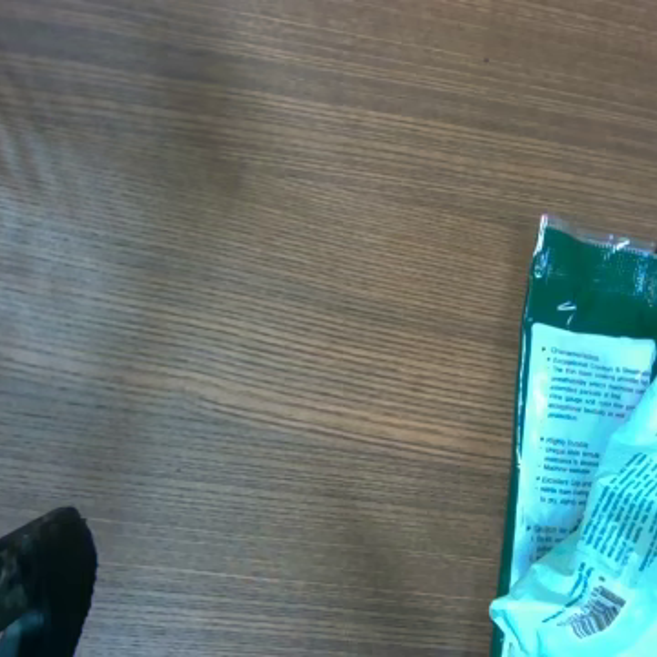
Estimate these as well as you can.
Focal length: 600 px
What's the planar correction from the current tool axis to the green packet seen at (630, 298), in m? right 0.096 and down 0.026
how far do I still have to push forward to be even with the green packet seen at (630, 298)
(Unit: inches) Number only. 6.3
